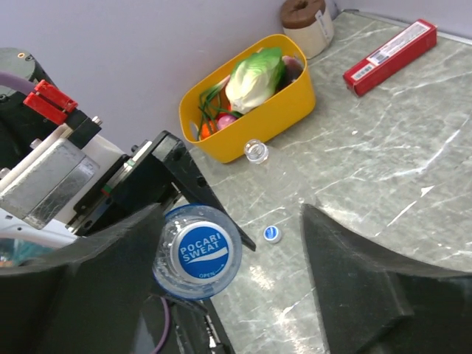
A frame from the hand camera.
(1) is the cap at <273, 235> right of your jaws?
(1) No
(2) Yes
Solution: (2) Yes
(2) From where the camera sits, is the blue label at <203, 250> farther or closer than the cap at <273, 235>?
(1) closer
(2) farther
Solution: (1) closer
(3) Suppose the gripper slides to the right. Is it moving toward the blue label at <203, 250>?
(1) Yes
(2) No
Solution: (2) No
